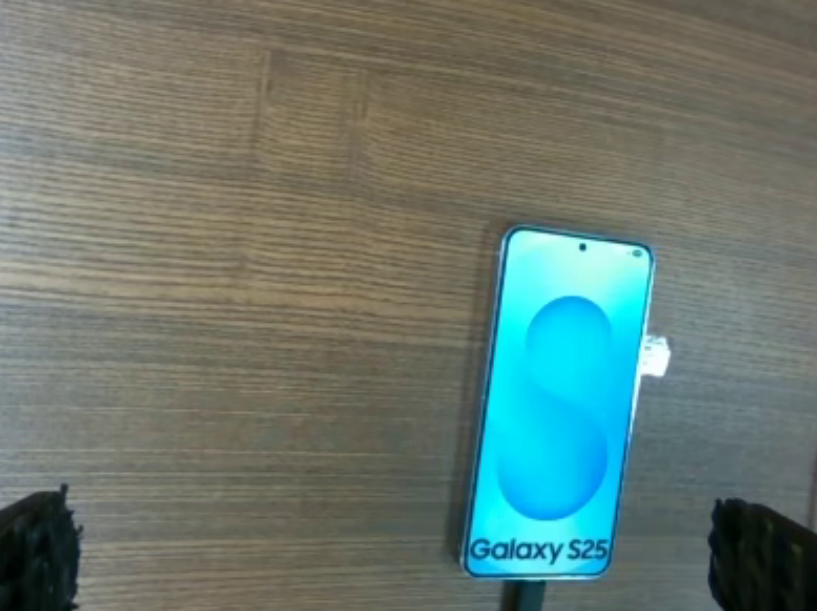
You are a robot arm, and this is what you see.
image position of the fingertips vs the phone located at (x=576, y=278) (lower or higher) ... lower
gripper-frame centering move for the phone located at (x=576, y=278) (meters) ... 0.07 to the right and 0.05 down
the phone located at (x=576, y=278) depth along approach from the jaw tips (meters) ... 0.18
